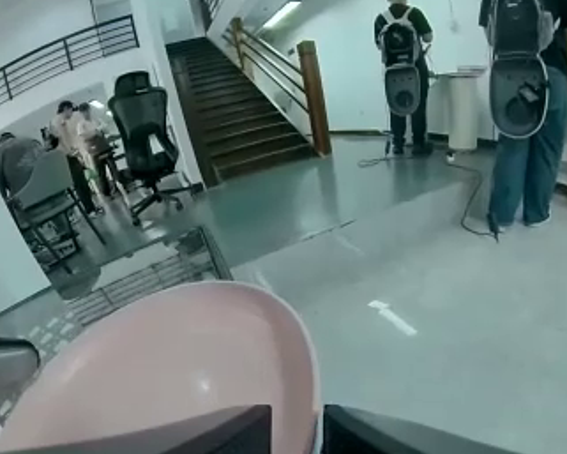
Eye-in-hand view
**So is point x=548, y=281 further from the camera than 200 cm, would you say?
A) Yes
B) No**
B

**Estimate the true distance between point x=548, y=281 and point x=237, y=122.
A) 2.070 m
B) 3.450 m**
B

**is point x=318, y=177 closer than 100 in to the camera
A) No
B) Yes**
B

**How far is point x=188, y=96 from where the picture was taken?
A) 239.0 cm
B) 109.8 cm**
A

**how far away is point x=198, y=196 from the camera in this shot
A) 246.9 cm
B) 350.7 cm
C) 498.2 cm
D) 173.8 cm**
A

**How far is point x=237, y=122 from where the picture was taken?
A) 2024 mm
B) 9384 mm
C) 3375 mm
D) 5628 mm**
C

